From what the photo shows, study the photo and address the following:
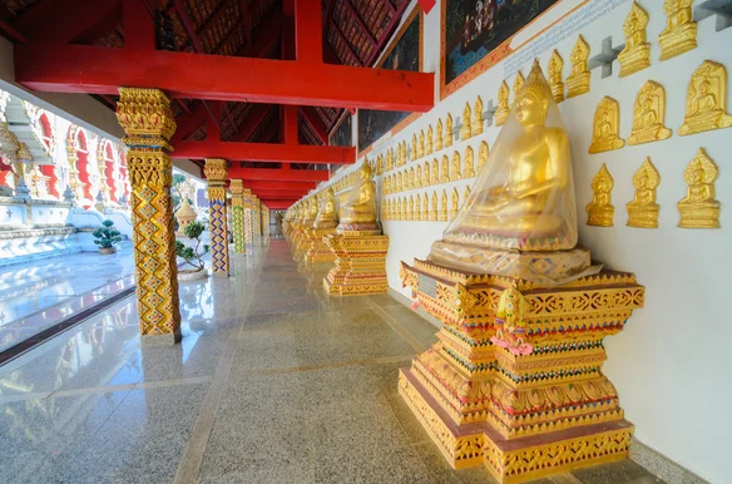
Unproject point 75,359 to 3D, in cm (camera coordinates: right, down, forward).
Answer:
(-276, 112, 311)

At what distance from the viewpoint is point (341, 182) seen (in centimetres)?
954

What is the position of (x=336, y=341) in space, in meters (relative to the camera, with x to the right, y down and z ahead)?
(-0.31, 1.06, 3.46)

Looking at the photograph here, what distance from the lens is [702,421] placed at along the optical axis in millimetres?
1467

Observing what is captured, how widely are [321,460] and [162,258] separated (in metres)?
2.70

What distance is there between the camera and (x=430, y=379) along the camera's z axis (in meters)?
2.14

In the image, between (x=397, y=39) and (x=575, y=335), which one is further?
(x=397, y=39)

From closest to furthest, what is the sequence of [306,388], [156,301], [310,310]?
[306,388] → [156,301] → [310,310]

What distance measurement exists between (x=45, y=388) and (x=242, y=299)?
2.82 m

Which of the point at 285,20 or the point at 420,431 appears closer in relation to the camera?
the point at 420,431

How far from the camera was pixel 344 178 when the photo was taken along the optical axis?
30.3ft

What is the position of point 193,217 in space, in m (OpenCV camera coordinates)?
(-6.20, -0.88, 11.78)

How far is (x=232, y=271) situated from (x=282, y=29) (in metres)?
5.96

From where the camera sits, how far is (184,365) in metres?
2.96

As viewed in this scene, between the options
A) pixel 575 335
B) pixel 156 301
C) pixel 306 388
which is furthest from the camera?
pixel 156 301

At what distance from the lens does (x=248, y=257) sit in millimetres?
10778

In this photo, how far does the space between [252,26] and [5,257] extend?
9.77 m

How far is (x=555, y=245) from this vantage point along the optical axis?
176 cm

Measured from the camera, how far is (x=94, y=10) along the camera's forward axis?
9.89ft

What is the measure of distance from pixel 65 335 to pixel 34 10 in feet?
10.7

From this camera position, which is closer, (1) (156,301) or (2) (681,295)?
(2) (681,295)

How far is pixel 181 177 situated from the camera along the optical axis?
1041 inches

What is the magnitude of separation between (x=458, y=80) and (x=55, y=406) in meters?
4.41
